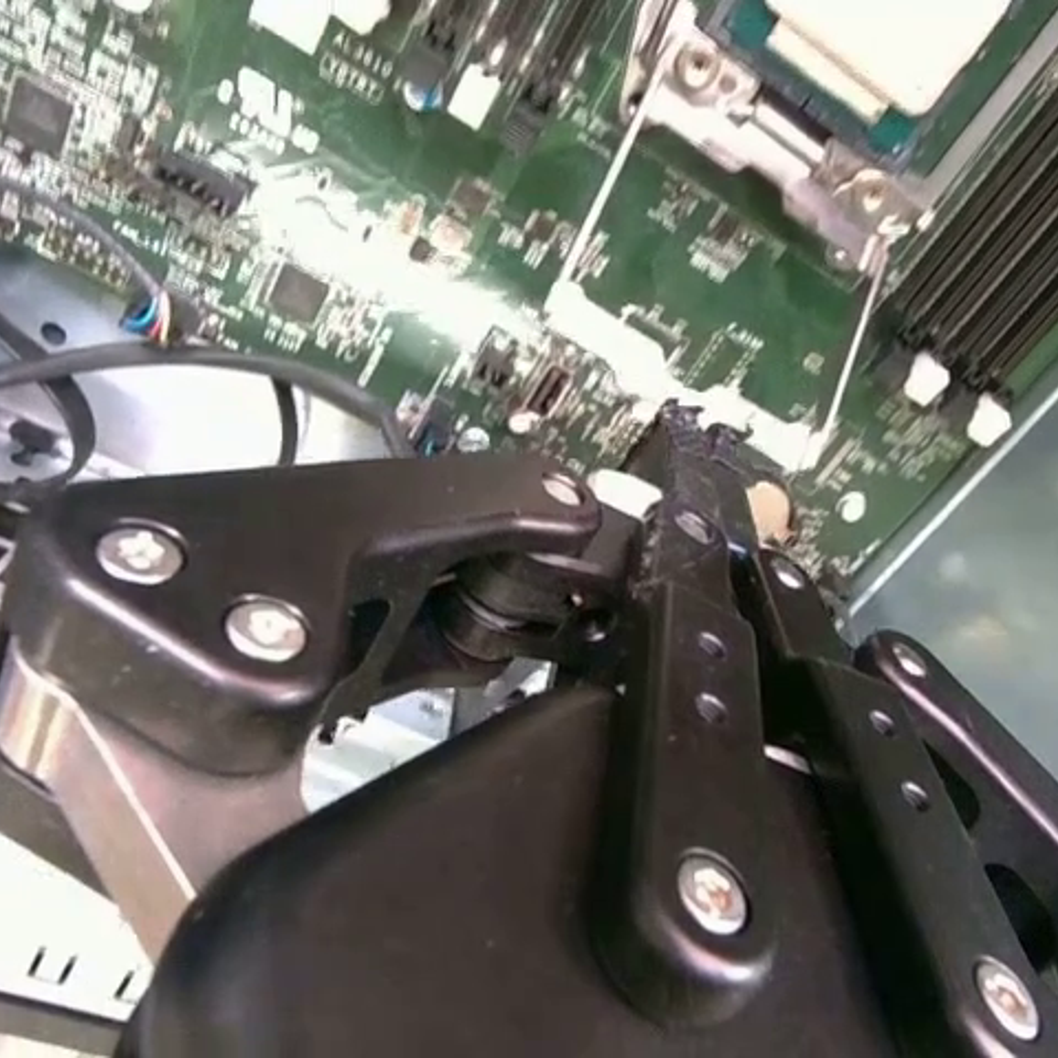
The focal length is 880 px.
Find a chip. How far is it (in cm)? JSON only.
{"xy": [40, 111], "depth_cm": 17.5}
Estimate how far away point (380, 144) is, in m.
0.182
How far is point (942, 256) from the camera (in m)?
0.196
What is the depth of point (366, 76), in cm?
17.5
